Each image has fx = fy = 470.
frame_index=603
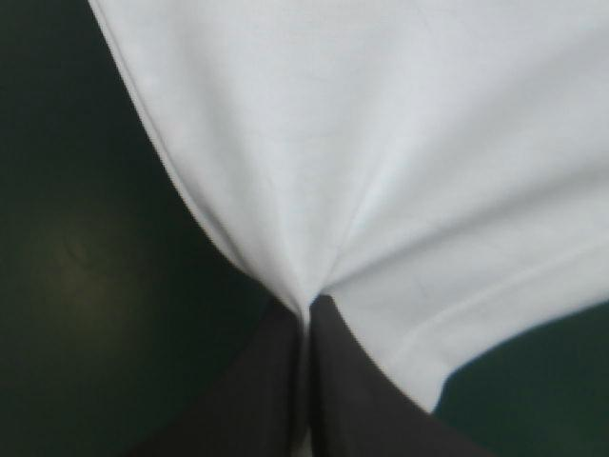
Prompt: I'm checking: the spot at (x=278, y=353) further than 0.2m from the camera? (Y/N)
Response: N

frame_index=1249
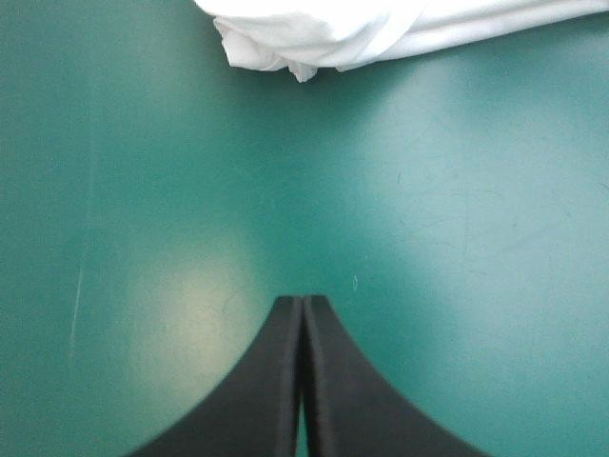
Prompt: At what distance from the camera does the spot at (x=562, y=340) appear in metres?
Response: 0.258m

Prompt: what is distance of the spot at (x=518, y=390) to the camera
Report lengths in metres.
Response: 0.259m

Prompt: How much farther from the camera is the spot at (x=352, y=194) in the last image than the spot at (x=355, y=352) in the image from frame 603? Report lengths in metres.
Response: 0.204m

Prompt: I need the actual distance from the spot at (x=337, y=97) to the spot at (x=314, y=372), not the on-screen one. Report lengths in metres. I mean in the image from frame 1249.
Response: 0.239m

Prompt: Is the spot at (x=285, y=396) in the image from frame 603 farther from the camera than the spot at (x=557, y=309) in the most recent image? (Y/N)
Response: N

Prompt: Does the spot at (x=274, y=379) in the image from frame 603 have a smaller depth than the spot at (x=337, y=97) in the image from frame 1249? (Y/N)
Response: Y

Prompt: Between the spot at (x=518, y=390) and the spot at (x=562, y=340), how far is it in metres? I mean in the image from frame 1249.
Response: 0.037m

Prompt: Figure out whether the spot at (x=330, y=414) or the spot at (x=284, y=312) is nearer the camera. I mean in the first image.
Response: The spot at (x=330, y=414)

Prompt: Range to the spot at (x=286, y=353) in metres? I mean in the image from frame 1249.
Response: 0.088m

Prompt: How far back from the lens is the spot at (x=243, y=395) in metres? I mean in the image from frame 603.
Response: 0.074m

